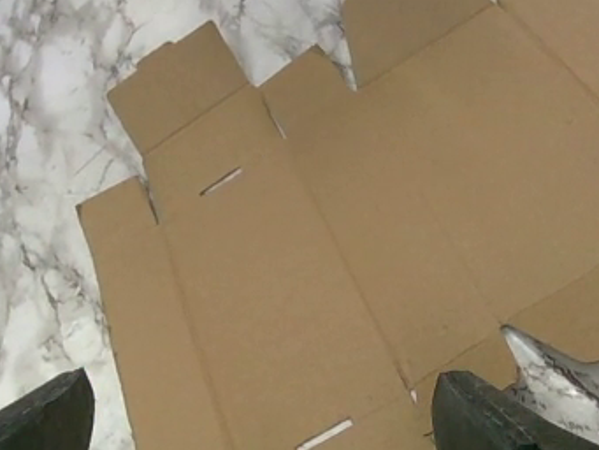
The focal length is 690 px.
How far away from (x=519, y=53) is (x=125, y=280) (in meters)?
0.256

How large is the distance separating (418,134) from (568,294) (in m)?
0.122

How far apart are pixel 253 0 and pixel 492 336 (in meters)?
0.306

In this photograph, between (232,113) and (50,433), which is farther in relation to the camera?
(232,113)

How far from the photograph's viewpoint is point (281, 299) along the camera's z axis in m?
0.361

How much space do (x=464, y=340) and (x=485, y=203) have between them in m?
0.070

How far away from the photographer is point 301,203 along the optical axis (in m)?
0.388

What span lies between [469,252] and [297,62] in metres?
0.183

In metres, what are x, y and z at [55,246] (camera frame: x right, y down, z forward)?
(-0.165, 0.015, 0.467)

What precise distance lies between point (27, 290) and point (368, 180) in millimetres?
243

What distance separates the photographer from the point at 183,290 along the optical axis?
0.395 metres

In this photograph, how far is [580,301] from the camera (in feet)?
0.954

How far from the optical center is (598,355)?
0.904 feet

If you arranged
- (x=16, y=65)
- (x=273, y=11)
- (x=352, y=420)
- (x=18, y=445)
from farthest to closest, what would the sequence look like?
(x=16, y=65) > (x=273, y=11) > (x=352, y=420) > (x=18, y=445)

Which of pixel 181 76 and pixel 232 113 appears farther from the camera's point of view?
pixel 181 76

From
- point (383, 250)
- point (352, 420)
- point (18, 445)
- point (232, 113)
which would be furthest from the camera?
point (232, 113)

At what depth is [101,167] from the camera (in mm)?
486

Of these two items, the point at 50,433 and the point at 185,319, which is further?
the point at 185,319

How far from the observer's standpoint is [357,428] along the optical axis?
307mm

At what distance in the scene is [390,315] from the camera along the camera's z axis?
32.8cm

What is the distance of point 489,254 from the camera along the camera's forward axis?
1.052 ft

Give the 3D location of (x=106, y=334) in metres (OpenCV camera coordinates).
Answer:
(-0.115, 0.065, 0.406)

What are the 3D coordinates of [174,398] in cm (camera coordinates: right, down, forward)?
(-6.6, 9.2, 36.0)
